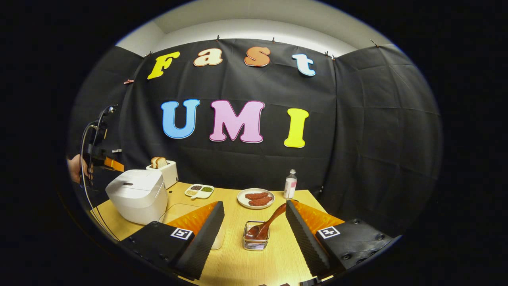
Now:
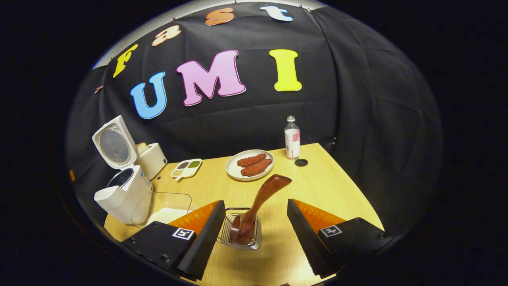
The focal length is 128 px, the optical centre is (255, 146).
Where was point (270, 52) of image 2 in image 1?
[288, 110]
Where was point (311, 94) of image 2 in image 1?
[310, 151]
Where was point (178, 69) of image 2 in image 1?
[213, 104]
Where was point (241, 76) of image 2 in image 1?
[262, 128]
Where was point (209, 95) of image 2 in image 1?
[233, 137]
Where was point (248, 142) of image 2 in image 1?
[253, 182]
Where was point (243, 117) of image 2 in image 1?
[254, 161]
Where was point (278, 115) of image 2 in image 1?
[282, 165]
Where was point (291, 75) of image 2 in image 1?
[299, 133]
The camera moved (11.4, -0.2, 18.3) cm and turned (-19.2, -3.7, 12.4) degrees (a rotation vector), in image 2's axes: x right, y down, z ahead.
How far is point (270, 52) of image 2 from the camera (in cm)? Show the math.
In image 1: (288, 110)
Lens distortion: too large to triangulate
Depth ≈ 53.5 cm
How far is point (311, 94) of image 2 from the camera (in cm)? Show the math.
In image 1: (310, 151)
Lens distortion: too large to triangulate
Depth ≈ 66.6 cm
